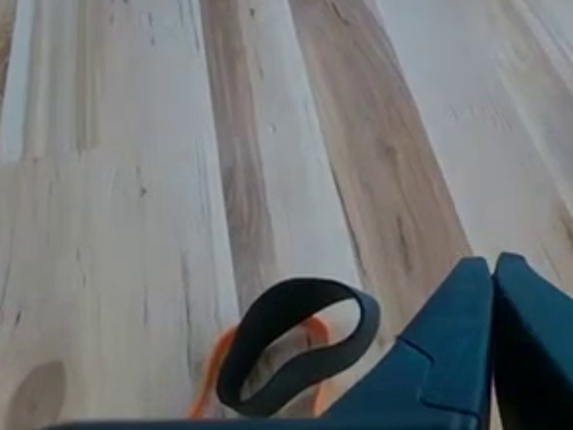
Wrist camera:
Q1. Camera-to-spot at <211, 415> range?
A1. 0.217 m

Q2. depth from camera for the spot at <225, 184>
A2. 0.270 m

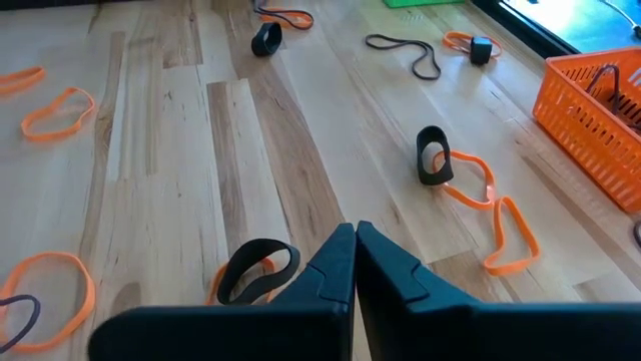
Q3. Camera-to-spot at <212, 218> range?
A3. 0.243 m

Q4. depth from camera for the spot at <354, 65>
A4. 0.376 m

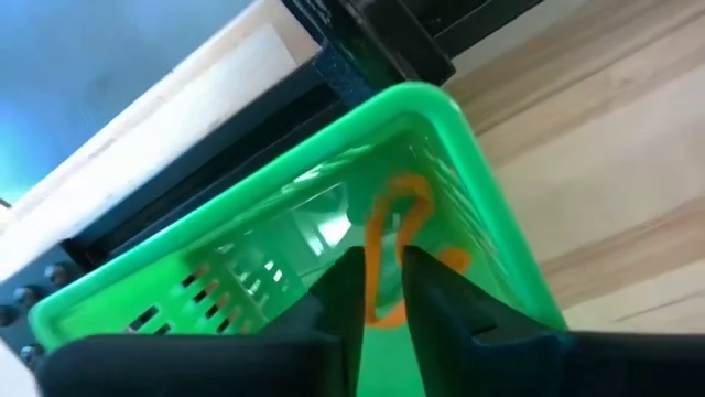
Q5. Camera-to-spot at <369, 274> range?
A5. 0.122 m

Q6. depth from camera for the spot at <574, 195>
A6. 0.111 m

